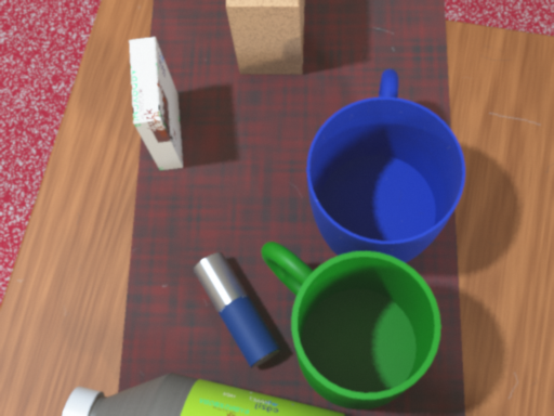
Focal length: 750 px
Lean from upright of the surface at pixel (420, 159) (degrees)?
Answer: 6°
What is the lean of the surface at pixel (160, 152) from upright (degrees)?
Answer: 0°
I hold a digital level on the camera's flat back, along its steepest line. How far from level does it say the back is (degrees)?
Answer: 19°
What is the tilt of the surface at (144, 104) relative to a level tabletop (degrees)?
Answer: 0°
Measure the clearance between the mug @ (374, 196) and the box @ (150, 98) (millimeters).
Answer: 87 millimetres
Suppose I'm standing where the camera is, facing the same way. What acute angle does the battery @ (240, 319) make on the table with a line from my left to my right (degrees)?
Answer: 59°
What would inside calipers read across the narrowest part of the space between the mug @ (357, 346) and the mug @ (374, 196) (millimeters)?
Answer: 6 millimetres
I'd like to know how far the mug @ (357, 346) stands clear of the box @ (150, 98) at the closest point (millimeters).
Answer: 89 millimetres
